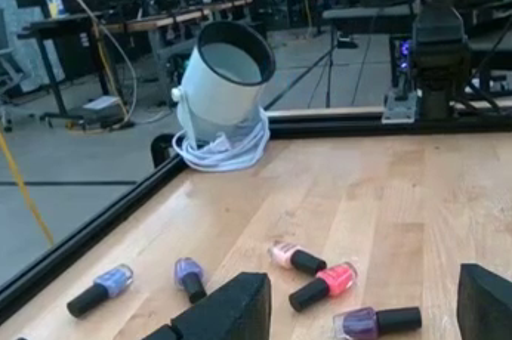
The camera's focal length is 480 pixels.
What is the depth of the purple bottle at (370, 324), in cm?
35.0
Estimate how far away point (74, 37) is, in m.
4.057
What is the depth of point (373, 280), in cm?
41.5
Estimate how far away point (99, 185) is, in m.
2.855
